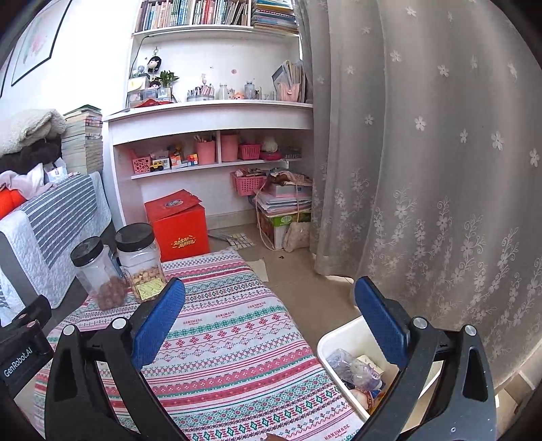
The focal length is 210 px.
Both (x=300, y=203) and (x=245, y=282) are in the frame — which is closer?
(x=245, y=282)

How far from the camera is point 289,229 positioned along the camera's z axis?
41.39 inches

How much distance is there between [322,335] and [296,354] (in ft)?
1.24

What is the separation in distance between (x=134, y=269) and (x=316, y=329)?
1.973ft

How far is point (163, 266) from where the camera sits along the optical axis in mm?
523

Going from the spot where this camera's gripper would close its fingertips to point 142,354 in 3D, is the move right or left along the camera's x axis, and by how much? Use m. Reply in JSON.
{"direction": "left", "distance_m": 0.052}

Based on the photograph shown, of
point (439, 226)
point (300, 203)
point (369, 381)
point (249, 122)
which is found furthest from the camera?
point (300, 203)

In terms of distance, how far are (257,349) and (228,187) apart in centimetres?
109.3

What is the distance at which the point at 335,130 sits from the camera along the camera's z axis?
2.246 ft

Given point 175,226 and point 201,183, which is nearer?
point 175,226

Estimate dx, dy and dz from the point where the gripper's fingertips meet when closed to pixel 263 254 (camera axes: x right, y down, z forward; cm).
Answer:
(-4.2, 13.5, 96.0)

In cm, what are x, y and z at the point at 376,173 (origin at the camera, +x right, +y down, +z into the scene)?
(36.0, -16.3, 64.0)

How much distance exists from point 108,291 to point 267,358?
14.72 inches

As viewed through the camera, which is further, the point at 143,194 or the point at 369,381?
the point at 143,194

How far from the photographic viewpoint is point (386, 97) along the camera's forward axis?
1.475 ft

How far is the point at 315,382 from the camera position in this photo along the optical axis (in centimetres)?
25.8

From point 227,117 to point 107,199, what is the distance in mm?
862

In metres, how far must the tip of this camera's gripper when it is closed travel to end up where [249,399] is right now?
0.26

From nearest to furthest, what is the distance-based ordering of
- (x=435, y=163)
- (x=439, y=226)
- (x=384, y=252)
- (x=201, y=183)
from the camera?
(x=435, y=163) → (x=439, y=226) → (x=384, y=252) → (x=201, y=183)

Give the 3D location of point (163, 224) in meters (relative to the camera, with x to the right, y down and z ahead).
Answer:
(-0.464, 0.013, 0.815)

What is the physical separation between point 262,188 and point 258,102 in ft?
1.53

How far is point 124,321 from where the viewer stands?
0.204ft

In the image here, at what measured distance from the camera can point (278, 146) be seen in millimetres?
1134

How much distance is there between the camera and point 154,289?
16.50 inches

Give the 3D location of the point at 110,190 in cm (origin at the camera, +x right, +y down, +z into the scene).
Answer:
(-94.3, -18.2, 95.2)

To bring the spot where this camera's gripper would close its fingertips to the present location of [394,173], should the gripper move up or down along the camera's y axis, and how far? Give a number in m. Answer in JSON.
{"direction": "up", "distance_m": 0.169}

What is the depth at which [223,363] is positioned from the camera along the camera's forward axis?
29.5cm
